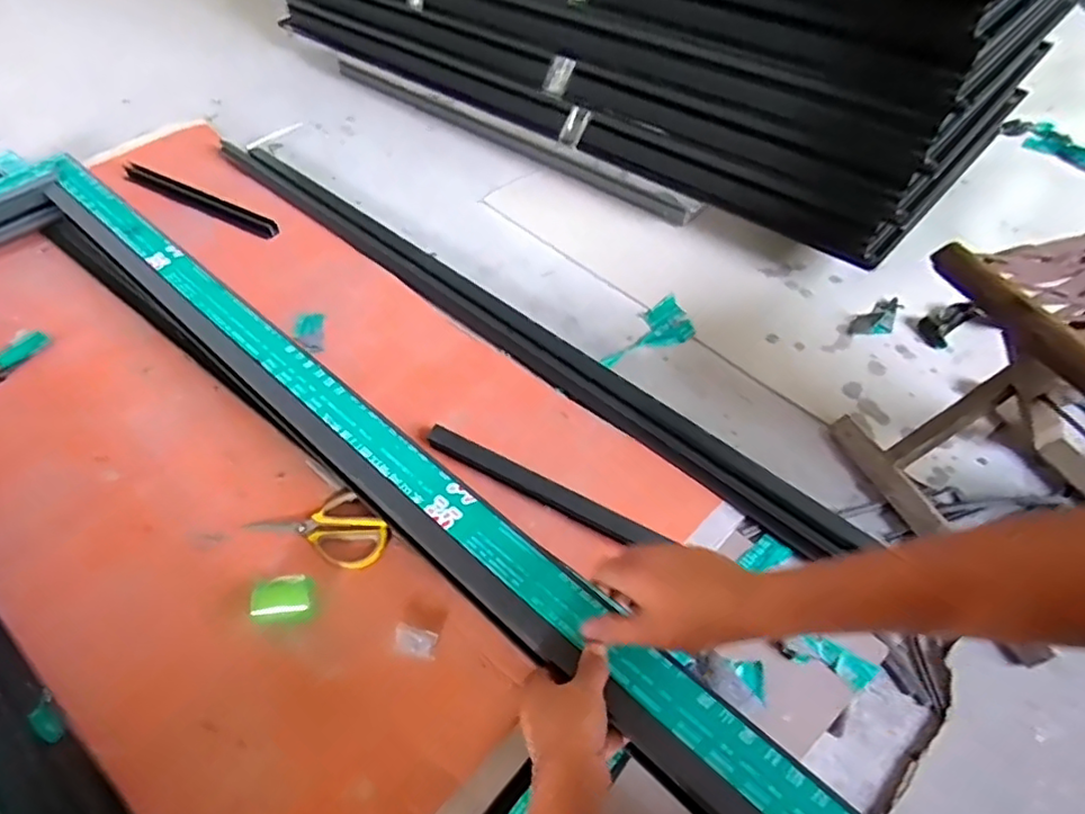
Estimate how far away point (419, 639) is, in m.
0.638
